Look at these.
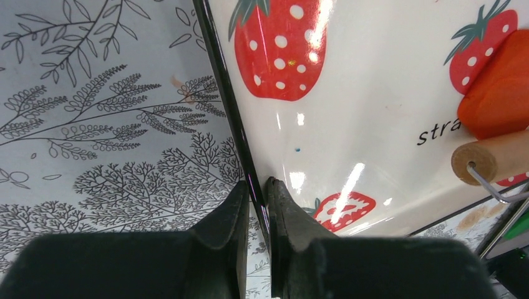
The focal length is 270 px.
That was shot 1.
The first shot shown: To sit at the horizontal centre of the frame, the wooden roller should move left.
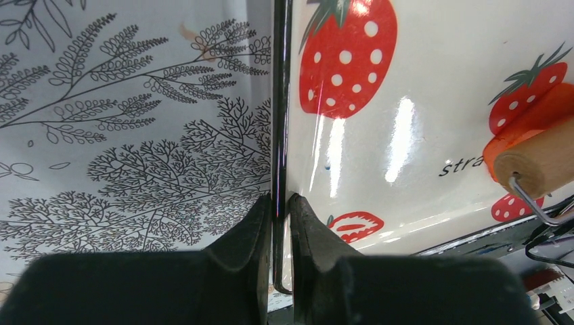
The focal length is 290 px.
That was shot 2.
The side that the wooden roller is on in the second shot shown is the right.
